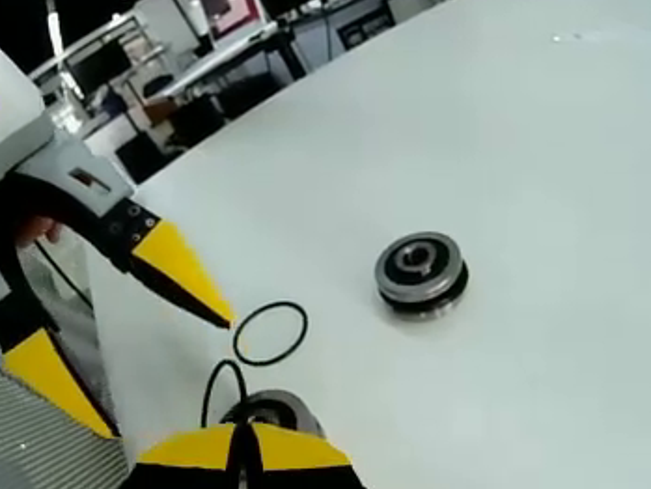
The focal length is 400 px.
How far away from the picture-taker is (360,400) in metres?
0.15

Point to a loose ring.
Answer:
(269, 333)

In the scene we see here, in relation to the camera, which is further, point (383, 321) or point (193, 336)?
point (193, 336)

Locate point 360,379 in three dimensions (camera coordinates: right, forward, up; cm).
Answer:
(1.7, 16.3, -5.8)

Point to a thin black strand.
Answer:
(217, 396)

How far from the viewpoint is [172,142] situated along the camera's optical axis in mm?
3633

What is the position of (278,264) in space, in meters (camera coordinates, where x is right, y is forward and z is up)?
(-0.030, 0.253, -0.013)

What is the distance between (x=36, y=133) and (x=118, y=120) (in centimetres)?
399.7

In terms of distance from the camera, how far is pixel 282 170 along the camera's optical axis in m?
0.37

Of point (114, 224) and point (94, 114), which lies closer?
point (114, 224)

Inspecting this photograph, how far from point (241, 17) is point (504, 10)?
53.4 centimetres

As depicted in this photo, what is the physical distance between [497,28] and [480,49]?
0.368 ft

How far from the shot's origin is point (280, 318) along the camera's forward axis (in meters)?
0.21

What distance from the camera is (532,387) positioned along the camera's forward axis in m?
0.13

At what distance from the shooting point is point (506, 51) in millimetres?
414

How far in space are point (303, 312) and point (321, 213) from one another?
96 millimetres

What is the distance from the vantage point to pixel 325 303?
0.687 feet

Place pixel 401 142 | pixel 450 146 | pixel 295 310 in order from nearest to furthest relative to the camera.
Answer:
pixel 295 310, pixel 450 146, pixel 401 142

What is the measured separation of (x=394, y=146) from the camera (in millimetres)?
323
